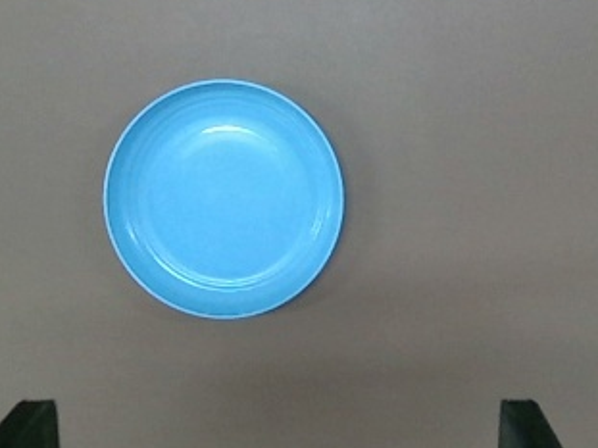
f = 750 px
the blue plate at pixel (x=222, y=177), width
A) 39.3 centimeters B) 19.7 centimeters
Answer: B
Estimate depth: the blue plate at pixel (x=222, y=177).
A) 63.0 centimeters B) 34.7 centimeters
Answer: A
